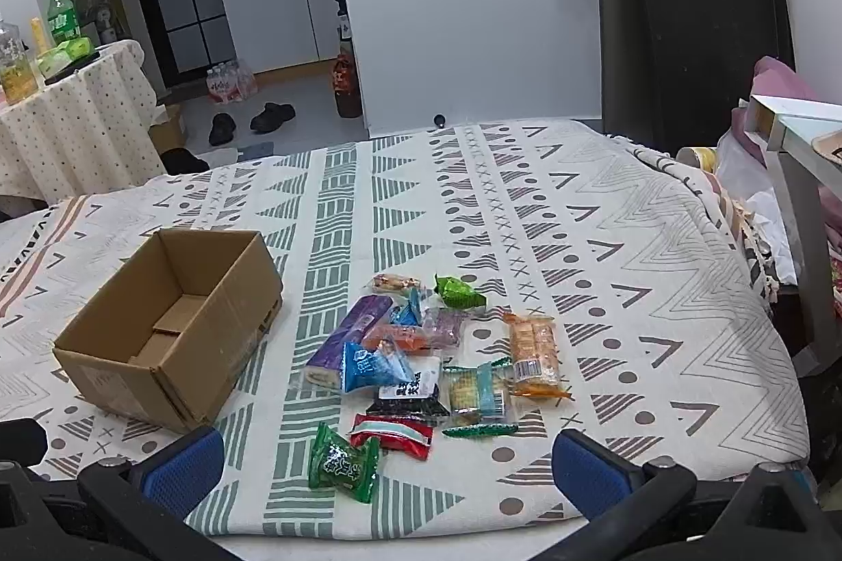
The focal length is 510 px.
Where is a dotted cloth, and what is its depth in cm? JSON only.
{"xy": [77, 137], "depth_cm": 97.2}
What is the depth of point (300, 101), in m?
2.421
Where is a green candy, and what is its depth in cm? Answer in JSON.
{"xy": [346, 467], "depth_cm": 37.7}
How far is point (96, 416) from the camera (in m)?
0.475
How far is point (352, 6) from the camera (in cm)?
148.6
